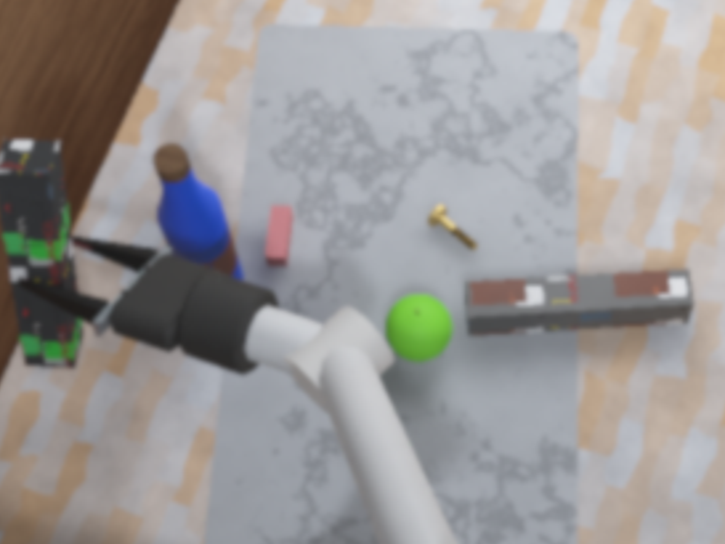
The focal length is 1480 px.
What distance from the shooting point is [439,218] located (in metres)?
1.474

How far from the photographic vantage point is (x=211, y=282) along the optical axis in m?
1.172

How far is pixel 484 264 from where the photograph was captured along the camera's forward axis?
4.811ft

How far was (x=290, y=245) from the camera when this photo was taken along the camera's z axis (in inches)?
58.66

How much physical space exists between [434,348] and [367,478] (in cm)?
41.3

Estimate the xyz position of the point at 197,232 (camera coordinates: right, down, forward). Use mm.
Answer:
(-147, -35, 1337)

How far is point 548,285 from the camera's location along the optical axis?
1.403 metres

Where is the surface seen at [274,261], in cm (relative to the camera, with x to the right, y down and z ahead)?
(-8.6, -1.0, 147.0)

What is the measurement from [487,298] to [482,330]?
0.037m

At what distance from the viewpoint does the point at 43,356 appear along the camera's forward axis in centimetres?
128.5

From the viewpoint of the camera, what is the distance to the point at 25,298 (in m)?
1.244

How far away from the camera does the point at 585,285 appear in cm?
140.0

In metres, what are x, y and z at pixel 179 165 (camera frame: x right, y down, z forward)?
(-0.154, -0.089, 1.269)

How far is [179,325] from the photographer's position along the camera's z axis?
1167 mm
